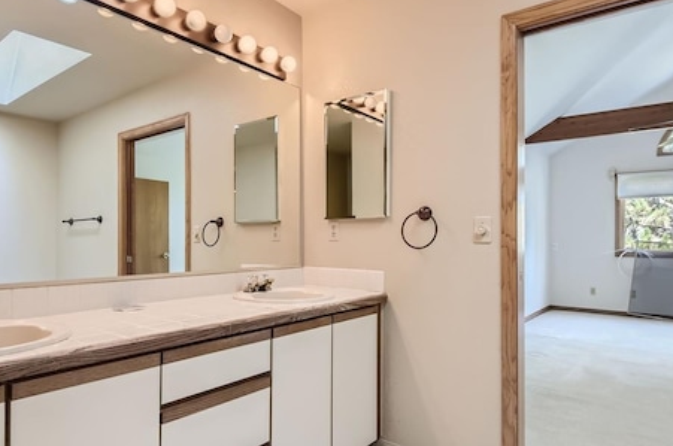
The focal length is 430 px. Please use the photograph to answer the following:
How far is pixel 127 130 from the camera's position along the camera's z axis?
1789mm

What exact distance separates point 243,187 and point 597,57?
3.66 m

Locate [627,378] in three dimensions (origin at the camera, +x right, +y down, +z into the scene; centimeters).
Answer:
(236, 128, 364)

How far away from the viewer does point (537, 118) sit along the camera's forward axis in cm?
516

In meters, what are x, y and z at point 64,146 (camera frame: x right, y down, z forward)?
(-1.05, -0.29, 1.61)

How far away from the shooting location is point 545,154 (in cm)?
705

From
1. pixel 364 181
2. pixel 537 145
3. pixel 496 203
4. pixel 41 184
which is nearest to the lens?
pixel 41 184

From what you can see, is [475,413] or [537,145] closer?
[475,413]

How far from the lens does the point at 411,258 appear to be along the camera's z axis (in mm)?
2172

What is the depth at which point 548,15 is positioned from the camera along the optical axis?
73.7 inches

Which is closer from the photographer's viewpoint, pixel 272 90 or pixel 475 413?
pixel 475 413

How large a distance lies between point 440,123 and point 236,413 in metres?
1.56

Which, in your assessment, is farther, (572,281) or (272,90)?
(572,281)

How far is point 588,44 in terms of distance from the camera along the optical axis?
3814mm

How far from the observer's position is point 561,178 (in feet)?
23.6

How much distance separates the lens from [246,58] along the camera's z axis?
226 centimetres

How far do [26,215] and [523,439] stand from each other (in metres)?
2.19

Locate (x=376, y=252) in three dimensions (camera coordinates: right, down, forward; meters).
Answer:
(0.20, 0.16, 2.29)

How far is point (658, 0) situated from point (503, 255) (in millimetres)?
1062

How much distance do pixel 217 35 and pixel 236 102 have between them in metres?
0.34

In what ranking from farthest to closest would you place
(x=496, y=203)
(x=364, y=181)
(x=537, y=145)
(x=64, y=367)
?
(x=537, y=145), (x=364, y=181), (x=496, y=203), (x=64, y=367)

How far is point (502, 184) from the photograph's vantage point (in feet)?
6.33

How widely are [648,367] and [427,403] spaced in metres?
3.00
